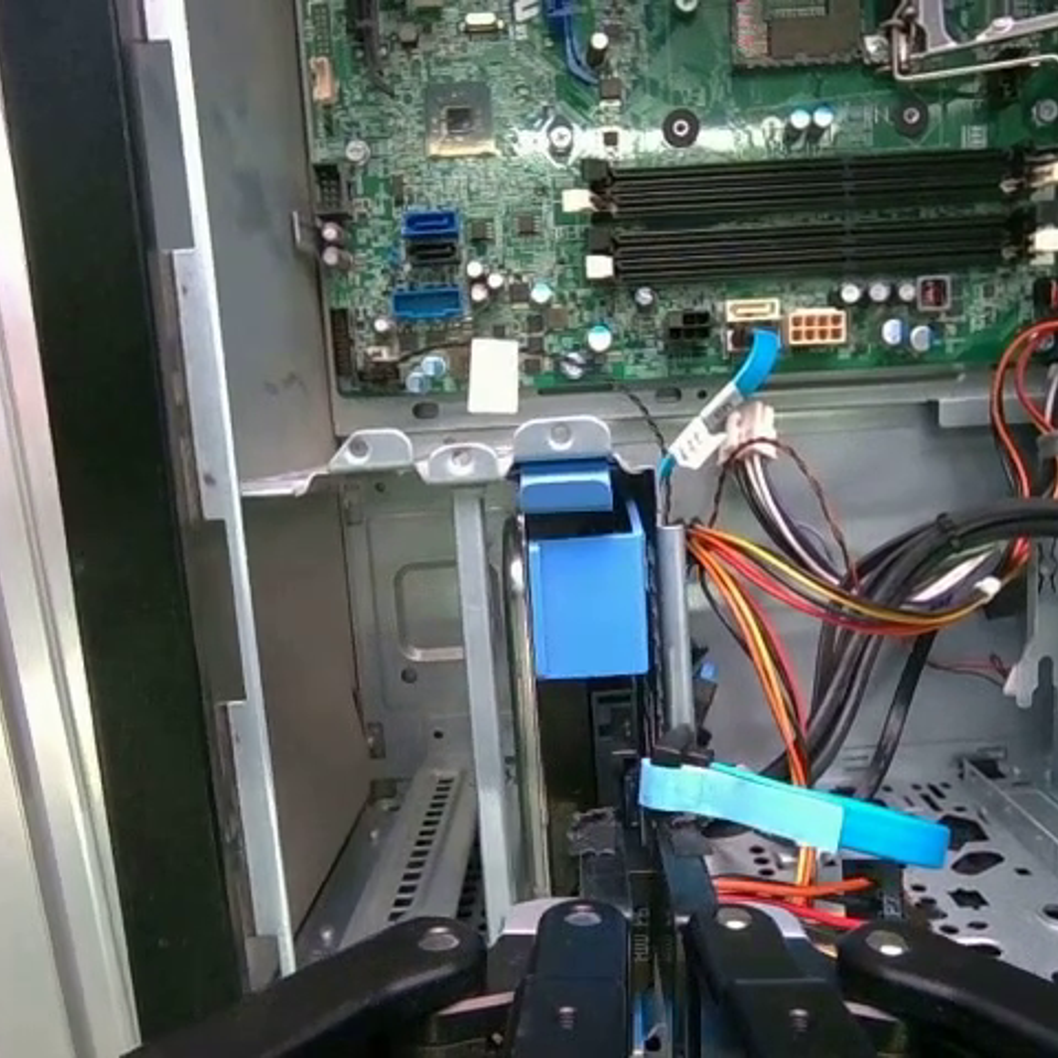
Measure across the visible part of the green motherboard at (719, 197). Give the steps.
Actual size ≈ 24.1 cm
Edge pixels: (318, 197), (1050, 197)
Apparent size = 1050 − 318 = 732 px
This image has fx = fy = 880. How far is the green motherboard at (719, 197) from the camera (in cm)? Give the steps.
Depth = focal length × actual size ÷ apparent size = 880 × 24.1 ÷ 732 = 29.0 cm
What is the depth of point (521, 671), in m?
0.17
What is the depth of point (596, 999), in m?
0.09
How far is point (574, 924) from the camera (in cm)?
11.3
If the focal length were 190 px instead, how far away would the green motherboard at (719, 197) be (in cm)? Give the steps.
Depth = focal length × actual size ÷ apparent size = 190 × 24.1 ÷ 732 = 6.3 cm
